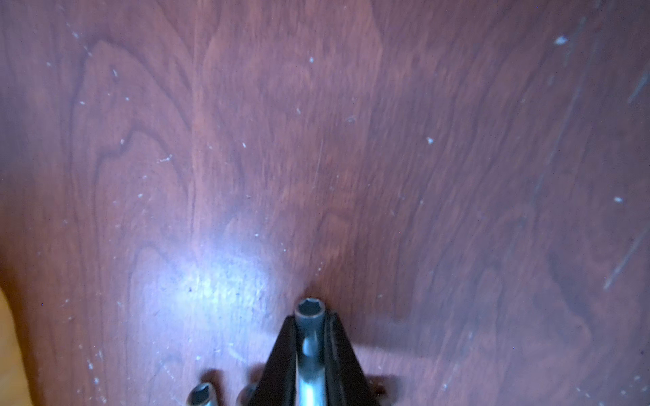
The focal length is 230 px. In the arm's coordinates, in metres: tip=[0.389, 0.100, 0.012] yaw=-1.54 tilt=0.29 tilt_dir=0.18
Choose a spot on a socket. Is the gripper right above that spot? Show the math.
Socket: at (309, 338)
Going straight down, the gripper lands at: (317, 330)
Error right in the picture: about -0.003 m
Error up in the picture: about 0.005 m (measured parallel to the ground, though from here the point appears below the landing spot)
Picture right, in the arm's axes = (cos(yaw), sin(yaw)) = (cos(-1.54), sin(-1.54)) = (0.031, -1.000)
Picture up, in the arm's axes = (-sin(yaw), cos(yaw)) = (1.000, 0.031)
Move = error right * picture right + error up * picture up = -0.003 * (0.031, -1.000) + 0.005 * (1.000, 0.031) = (0.005, 0.003) m
Target = tip + move = (0.389, 0.100) + (0.005, 0.003) = (0.394, 0.103) m
Distance to move = sqrt(0.005^2 + 0.003^2) = 0.006 m
Lined up (within 0.02 m)? 0.006 < 0.02, so yes
